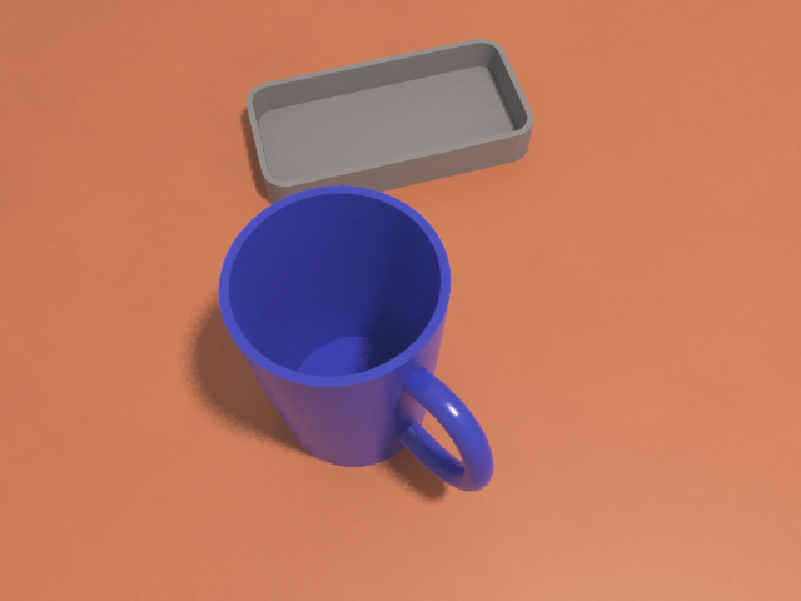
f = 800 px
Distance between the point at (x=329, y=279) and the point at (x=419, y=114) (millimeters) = 137
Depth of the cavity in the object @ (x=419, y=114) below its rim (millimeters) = 17
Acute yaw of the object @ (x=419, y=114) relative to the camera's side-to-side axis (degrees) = 15
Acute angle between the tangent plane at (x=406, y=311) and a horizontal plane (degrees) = 86
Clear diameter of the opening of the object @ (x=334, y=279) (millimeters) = 67
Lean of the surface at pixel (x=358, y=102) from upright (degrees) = 90
